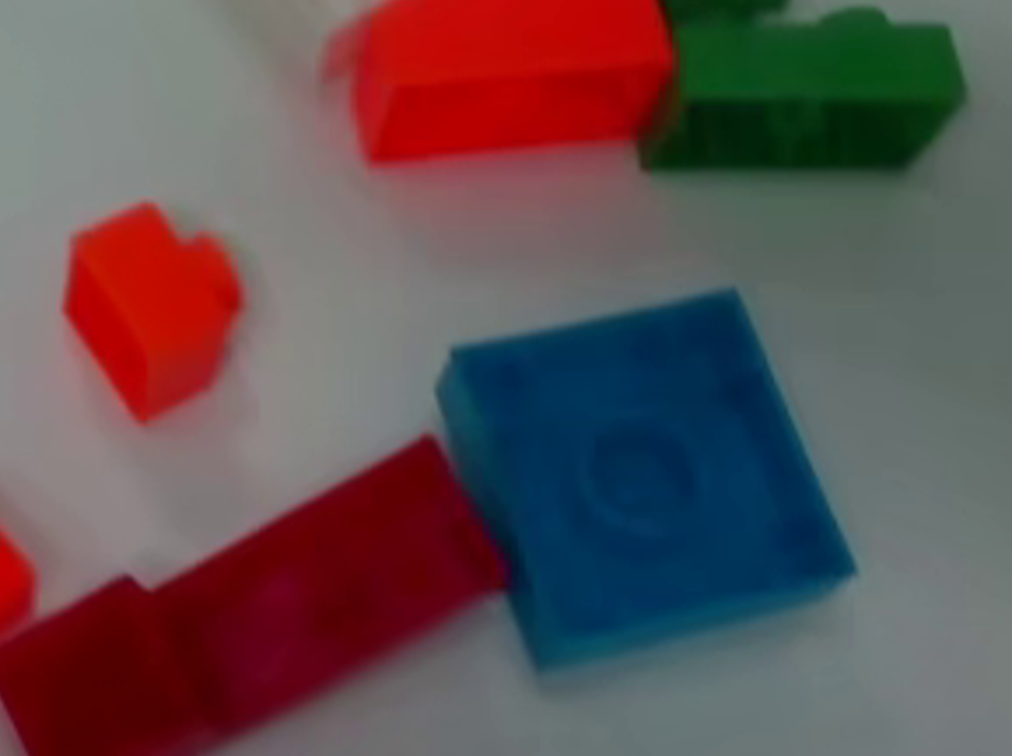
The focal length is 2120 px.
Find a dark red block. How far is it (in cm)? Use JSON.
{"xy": [99, 694], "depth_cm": 19.2}
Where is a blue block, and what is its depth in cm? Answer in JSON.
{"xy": [628, 456], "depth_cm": 20.9}
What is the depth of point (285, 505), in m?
0.21
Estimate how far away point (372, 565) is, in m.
0.20
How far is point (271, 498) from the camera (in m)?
0.21
